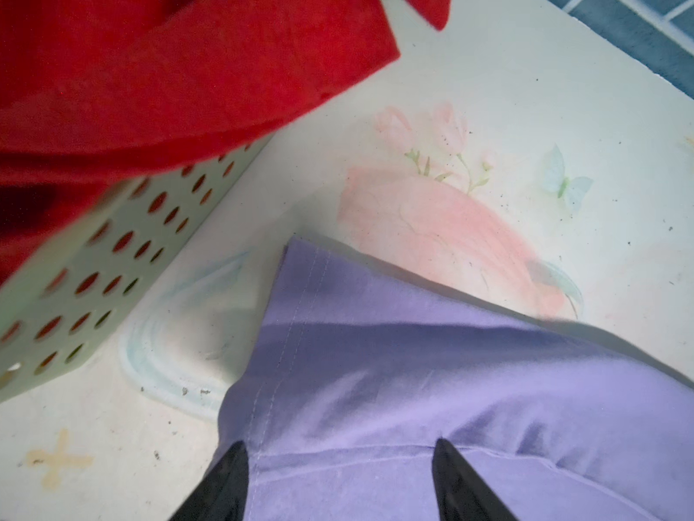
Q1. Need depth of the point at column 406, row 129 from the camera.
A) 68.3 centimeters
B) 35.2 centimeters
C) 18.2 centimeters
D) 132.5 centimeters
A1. C

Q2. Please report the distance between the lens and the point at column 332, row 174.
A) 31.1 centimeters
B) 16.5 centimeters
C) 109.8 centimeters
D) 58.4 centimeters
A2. B

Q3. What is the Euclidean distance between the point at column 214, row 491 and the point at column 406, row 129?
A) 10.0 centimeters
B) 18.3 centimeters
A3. B

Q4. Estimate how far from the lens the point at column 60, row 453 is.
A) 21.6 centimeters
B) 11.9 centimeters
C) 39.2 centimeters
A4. B

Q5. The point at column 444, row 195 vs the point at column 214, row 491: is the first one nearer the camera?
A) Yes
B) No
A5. B

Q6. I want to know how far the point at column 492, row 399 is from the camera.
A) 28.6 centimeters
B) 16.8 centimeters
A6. B

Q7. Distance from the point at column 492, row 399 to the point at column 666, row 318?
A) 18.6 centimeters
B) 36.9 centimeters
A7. A

